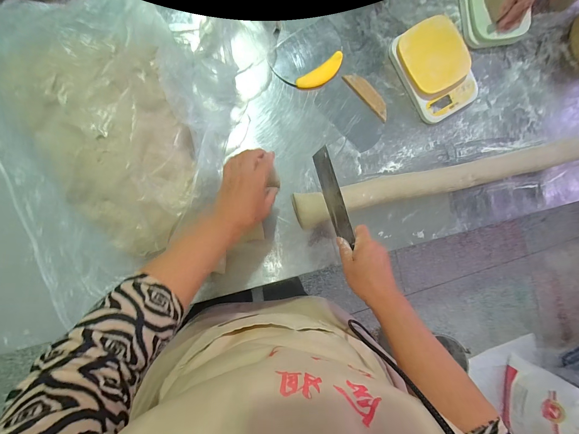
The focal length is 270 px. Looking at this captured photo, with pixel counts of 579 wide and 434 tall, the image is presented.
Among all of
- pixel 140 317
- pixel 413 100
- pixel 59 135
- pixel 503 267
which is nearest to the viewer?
pixel 140 317

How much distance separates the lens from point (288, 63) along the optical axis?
548 mm

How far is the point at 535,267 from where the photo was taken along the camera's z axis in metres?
1.460

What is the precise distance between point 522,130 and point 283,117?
1.867ft

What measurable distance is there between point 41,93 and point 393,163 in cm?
62.7

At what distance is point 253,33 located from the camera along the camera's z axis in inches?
19.74

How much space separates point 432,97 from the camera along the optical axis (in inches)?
22.73

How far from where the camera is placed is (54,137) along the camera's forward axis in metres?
0.413

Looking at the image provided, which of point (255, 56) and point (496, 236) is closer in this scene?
point (255, 56)

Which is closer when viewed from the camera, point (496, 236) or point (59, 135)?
point (59, 135)

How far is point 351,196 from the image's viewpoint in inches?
21.14

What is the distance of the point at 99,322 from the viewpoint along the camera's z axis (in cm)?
26.5

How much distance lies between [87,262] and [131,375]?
0.315 metres

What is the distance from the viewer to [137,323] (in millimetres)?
281

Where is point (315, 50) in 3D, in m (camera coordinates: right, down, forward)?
(0.053, -0.344, 0.558)

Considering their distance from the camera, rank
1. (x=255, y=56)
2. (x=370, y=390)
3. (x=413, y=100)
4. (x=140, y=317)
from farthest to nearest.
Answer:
(x=413, y=100), (x=255, y=56), (x=140, y=317), (x=370, y=390)

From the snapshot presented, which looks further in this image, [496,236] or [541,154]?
[496,236]

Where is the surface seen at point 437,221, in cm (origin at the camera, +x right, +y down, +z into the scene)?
(33.3, 0.9, 60.7)

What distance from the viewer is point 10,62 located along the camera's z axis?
0.428 meters

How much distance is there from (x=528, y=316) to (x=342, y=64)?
5.854 feet

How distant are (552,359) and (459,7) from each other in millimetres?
1965

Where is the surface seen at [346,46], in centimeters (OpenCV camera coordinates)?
(11.9, -35.7, 56.7)

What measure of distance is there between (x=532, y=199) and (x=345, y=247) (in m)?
0.529
